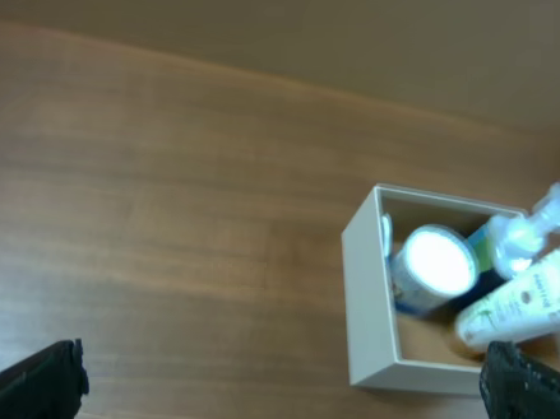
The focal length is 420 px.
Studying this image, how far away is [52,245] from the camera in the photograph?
434 millimetres

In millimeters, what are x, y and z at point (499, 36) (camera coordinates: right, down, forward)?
(315, -249, 588)

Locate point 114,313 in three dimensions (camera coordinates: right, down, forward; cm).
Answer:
(-16.3, 10.3, 40.8)

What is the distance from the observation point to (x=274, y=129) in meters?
0.59

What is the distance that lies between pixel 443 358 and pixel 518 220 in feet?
0.56

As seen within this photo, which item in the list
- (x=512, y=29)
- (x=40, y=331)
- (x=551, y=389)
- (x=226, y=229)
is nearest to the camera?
(x=551, y=389)

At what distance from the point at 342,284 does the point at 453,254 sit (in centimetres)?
12.6

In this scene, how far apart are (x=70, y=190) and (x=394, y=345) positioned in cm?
38.3

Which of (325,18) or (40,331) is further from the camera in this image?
(325,18)

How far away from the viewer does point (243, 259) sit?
471mm

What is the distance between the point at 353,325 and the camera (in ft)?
1.43

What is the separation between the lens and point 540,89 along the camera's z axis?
0.66m

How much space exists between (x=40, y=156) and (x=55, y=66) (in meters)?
0.16

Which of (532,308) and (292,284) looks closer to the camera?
(532,308)

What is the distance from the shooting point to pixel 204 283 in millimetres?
445

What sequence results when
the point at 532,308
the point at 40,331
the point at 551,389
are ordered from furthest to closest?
the point at 40,331, the point at 532,308, the point at 551,389

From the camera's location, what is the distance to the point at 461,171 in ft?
2.06

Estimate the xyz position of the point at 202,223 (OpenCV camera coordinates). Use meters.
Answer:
(-0.090, 0.017, 0.485)

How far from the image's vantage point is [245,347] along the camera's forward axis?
1.369 feet

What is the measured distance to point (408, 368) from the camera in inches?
13.71

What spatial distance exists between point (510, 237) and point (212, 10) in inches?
18.74

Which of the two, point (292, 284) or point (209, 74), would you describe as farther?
point (209, 74)

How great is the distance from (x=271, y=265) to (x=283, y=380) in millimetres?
125
